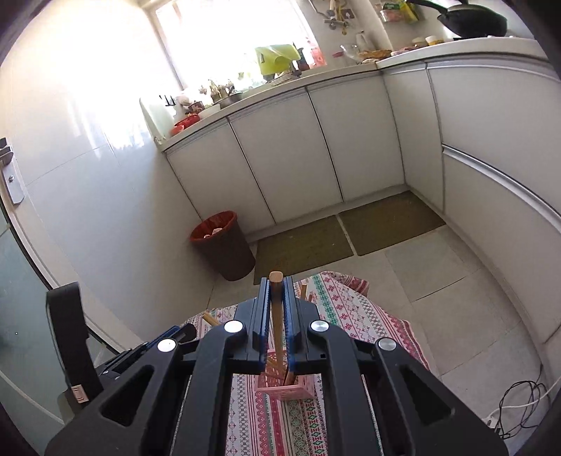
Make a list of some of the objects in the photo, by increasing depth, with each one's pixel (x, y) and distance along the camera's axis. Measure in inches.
pink plastic basket: [303, 387], 10.5 in
yellow-green cloth: [272, 59], 37.4 in
brown trash can: [220, 238], 37.8 in
green floor mat: [377, 225], 40.2 in
red bowl: [191, 119], 41.4 in
white bowl: [206, 112], 42.7 in
green floor mat: [323, 241], 43.1 in

